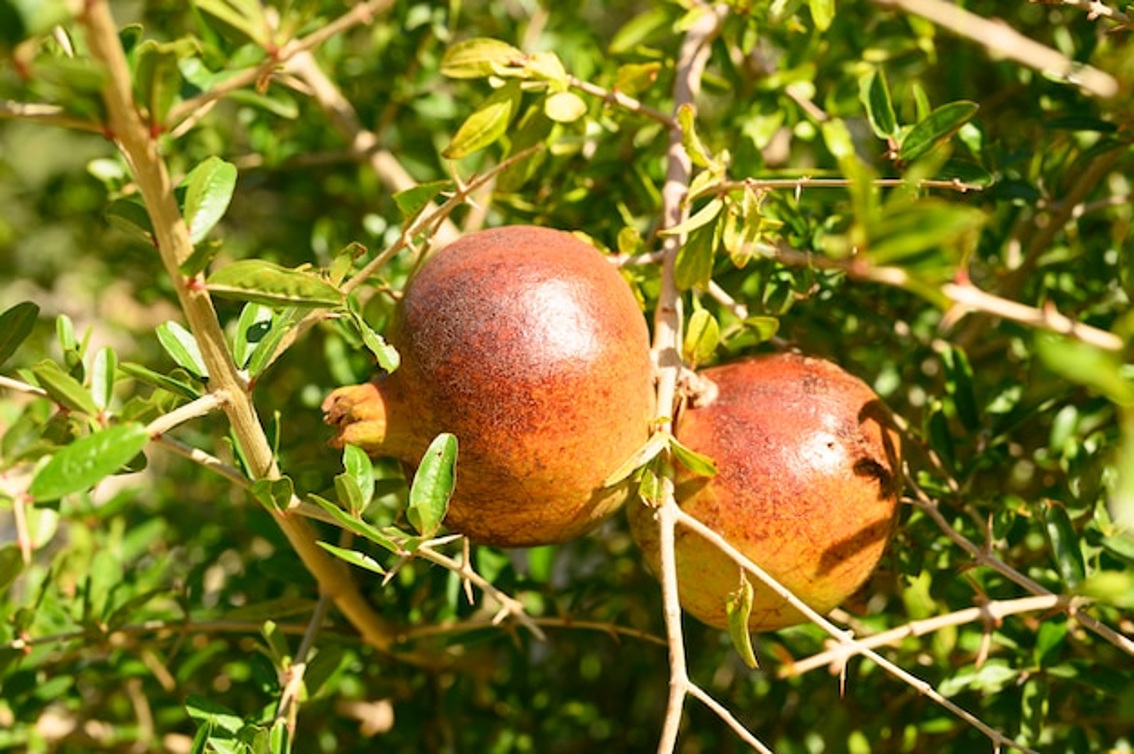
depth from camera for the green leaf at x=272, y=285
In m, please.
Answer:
0.349
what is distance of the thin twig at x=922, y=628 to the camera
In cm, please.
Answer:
40.3
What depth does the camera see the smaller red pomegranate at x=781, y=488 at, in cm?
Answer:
39.9
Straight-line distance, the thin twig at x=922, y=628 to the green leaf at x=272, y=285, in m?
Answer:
0.179
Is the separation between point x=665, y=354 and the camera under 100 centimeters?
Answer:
Yes.
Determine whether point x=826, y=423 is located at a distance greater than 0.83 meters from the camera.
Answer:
No.
